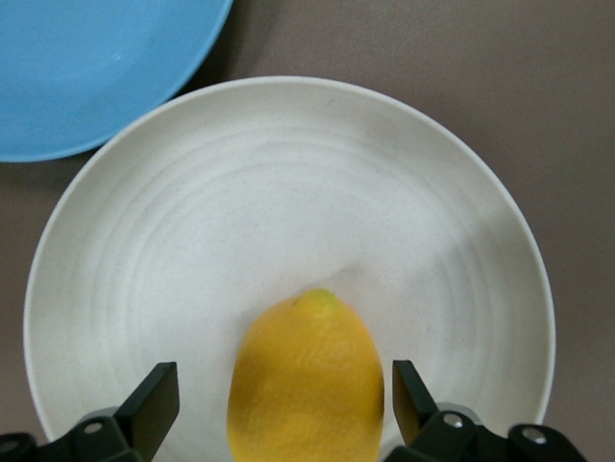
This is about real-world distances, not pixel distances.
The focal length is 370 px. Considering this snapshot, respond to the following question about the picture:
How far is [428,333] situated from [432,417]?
0.193 ft

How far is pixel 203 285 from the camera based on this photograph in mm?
170

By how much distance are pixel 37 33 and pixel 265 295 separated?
15.3 cm

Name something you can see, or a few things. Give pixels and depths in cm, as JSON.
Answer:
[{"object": "lemon", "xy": [306, 377], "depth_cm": 12.4}]

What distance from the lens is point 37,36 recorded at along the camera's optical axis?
0.533 ft

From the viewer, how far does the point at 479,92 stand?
16.6cm

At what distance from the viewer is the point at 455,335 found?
6.39 inches

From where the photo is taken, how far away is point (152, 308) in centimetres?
16.9

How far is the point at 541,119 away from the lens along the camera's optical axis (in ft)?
0.552

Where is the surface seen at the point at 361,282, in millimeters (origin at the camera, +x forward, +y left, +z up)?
(167, -23, -22)

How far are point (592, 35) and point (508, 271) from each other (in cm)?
11.4

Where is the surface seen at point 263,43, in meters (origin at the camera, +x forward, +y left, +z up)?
(0.166, 0.021, 0.085)

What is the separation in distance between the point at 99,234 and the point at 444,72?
16.6 cm

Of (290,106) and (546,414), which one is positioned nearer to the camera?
(290,106)

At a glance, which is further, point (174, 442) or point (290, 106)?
point (174, 442)

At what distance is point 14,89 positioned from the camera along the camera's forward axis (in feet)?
0.529

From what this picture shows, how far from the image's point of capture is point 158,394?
130mm
